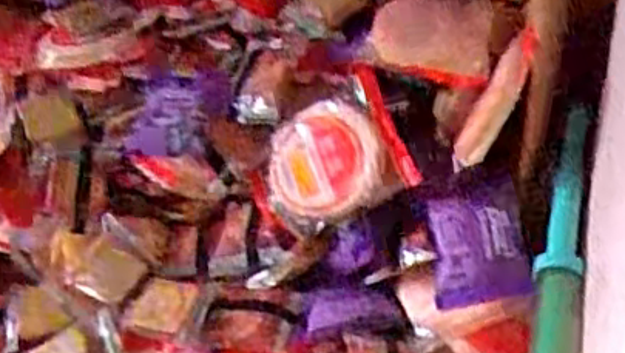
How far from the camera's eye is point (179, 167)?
2.239ft

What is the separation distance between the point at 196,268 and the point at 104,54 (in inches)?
7.71

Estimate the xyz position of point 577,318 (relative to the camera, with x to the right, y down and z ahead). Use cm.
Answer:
(15.8, 8.5, 54.2)

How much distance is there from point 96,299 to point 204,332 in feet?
0.281

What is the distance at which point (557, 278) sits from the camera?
0.557m

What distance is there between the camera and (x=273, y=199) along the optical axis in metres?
0.649

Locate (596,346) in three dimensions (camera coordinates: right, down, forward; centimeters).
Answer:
(16.4, 9.8, 52.5)

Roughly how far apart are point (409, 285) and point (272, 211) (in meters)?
0.113

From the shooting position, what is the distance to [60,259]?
2.201 feet

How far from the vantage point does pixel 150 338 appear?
61.6cm

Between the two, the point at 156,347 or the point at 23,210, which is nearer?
the point at 156,347

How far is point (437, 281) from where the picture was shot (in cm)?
59.6

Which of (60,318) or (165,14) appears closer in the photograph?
(60,318)

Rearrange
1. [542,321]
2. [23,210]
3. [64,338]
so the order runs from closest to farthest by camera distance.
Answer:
[542,321], [64,338], [23,210]

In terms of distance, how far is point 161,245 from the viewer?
0.670 metres

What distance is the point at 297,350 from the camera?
59.4 cm

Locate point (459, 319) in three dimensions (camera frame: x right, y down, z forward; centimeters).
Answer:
(9.4, 9.2, 58.3)

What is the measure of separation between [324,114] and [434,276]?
5.46 inches

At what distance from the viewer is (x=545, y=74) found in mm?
567

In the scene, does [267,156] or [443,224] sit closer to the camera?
[443,224]

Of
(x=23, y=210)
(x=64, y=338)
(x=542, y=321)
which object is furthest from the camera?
(x=23, y=210)

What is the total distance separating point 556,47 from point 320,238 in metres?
0.202

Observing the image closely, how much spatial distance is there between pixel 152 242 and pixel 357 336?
0.579 ft
